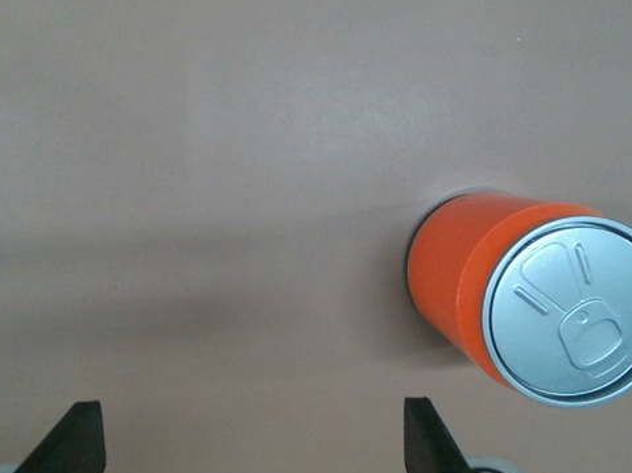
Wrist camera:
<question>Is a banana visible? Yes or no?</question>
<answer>No.</answer>
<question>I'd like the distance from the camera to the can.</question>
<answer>43.6cm.</answer>
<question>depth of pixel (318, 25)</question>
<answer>58.0cm.</answer>
